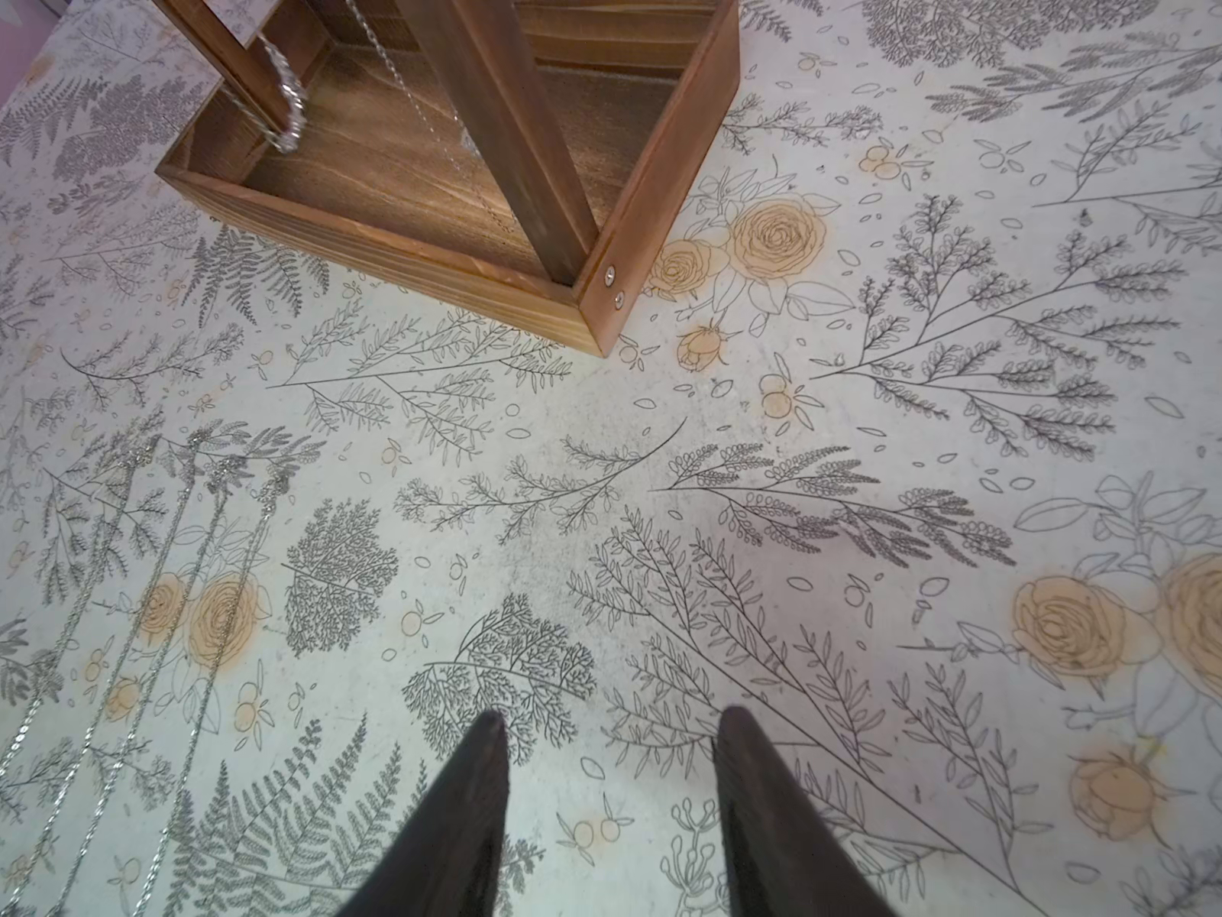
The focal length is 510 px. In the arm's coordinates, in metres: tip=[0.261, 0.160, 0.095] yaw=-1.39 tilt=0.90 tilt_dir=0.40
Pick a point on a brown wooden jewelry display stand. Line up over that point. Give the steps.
Brown wooden jewelry display stand: at (589, 90)
Going straight down, the gripper lands at: (677, 719)
Gap right in the picture ≈ -0.034 m
Gap up in the picture ≈ 0.284 m
Picture right, in the arm's axes = (cos(yaw), sin(yaw)) = (cos(-1.39), sin(-1.39)) = (0.180, -0.984)
Picture up, in the arm's axes = (-sin(yaw), cos(yaw)) = (0.984, 0.180)
Move = gap right · picture right + gap up · picture up = -0.034 · (0.180, -0.984) + 0.284 · (0.984, 0.180) = (0.273, 0.085) m
New position = tip + move = (0.261, 0.160) + (0.273, 0.085) = (0.534, 0.245) m
Distance to move = √(0.273² + 0.085²) = 0.286 m
Already lined up (within 0.02 m)? 0.286 ≥ 0.02, so no
